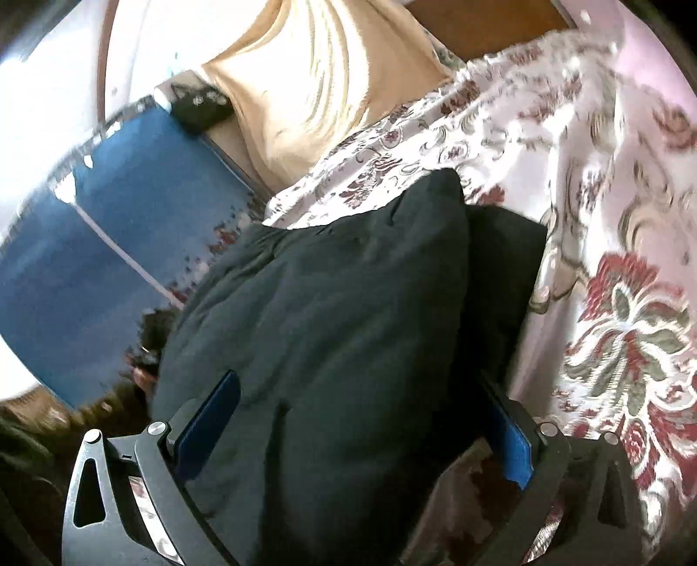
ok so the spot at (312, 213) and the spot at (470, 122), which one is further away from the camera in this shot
The spot at (312, 213).
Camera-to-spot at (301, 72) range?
1.012 m.
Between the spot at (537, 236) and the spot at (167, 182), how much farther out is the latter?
0.892 m.
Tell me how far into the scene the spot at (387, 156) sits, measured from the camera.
0.506 m.
